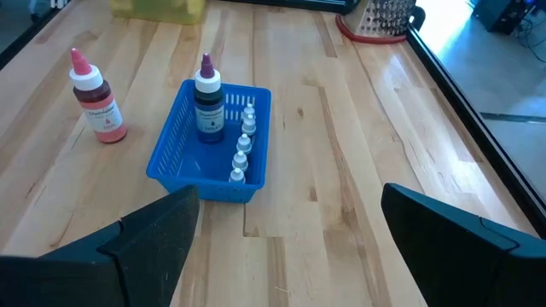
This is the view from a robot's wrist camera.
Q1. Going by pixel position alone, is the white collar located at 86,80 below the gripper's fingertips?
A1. No.

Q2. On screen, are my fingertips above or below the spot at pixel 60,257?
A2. In the image, the fingertips are above the spot at pixel 60,257.

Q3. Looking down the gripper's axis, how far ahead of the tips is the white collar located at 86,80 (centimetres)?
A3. About 19.3cm, forward only.

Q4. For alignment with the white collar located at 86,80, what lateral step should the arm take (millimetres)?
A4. Roughly 199mm to the left for the white collar located at 86,80.

